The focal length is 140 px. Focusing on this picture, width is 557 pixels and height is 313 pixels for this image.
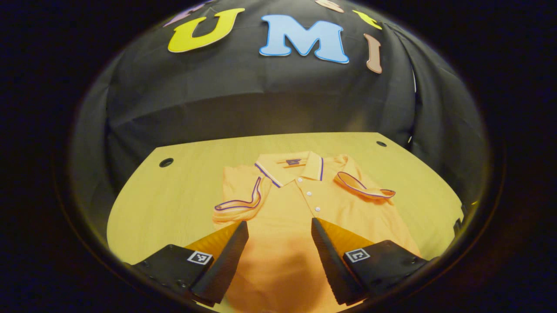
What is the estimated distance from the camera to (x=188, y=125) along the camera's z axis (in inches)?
18.28

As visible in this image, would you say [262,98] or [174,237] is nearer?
[174,237]

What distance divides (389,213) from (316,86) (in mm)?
531

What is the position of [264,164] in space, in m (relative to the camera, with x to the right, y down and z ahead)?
(-0.035, 0.012, 0.345)

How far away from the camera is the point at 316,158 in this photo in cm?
35.2

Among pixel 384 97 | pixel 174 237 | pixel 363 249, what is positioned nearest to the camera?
pixel 363 249

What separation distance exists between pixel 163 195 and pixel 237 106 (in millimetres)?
415

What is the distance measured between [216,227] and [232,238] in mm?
115

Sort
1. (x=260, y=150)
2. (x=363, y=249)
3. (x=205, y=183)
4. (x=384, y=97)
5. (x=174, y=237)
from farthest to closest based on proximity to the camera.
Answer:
(x=384, y=97) → (x=260, y=150) → (x=205, y=183) → (x=174, y=237) → (x=363, y=249)

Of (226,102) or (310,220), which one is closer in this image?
(310,220)

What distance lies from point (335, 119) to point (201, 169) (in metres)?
0.566

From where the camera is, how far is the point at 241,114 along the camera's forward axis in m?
0.489

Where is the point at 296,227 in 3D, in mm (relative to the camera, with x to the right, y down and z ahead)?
(28, 121, 198)

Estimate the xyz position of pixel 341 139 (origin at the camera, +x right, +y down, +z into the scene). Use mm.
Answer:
(254, -98, 515)

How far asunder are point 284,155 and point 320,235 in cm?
28.9

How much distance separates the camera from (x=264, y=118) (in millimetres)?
511

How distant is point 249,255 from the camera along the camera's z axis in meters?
0.153

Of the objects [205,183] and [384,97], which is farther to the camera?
[384,97]

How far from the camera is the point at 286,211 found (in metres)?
0.230

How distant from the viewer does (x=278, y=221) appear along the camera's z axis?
0.683 ft

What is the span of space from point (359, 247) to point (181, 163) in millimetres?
472

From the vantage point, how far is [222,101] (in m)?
0.442

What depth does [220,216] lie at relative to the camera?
18.5cm
